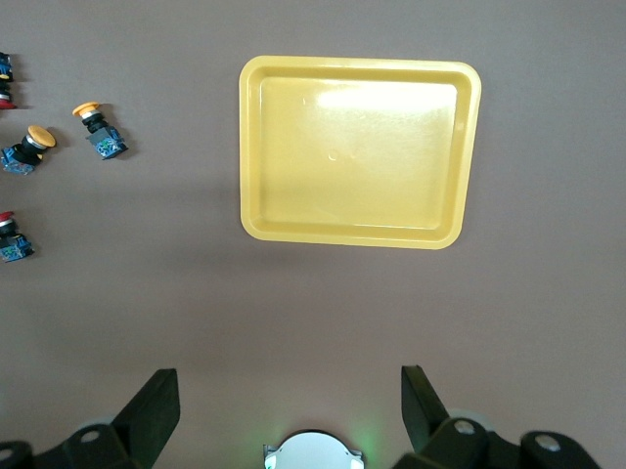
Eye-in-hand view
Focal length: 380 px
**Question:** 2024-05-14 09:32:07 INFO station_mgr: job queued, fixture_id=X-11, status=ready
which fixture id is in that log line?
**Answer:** X-11

**Question:** depth of point (x=300, y=380)
Report lengths in inches. Use a full sentence.
**Answer:** In camera coordinates, point (x=300, y=380) has a depth of 26.4 inches.

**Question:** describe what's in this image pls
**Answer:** A wrist-camera view of a grey surface with an empty yellow tray, a few small blue and black objects with yellow or red ends at the left, and dark gripper fingers at the bottom.

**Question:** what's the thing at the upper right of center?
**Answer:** a yellow tray

**Question:** For point (x=305, y=374) and the yellow tray near (x=356, y=157), whose distance to the camera is larger? Use a full sentence.
**Answer:** Given point (x=305, y=374) and the yellow tray near (x=356, y=157), the farther one from the lens is point (x=305, y=374).

